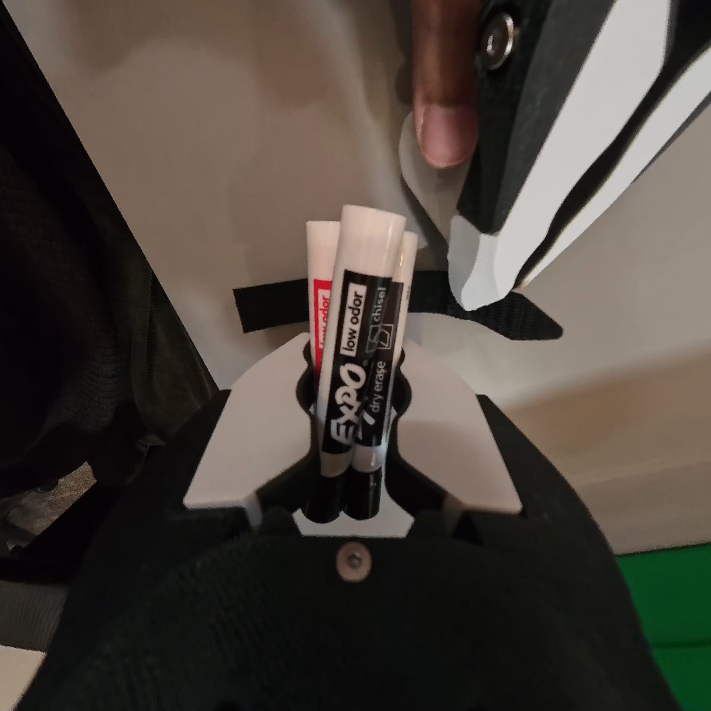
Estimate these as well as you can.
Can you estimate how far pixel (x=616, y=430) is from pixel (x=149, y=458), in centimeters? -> approximately 41.8 centimeters
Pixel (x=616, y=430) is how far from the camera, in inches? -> approximately 6.6 inches
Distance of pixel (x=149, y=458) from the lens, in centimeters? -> approximately 33.4 centimeters
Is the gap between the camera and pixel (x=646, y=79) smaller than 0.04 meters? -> no
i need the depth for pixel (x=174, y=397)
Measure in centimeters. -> approximately 27.2 centimeters
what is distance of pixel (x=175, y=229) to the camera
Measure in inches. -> approximately 6.1 inches
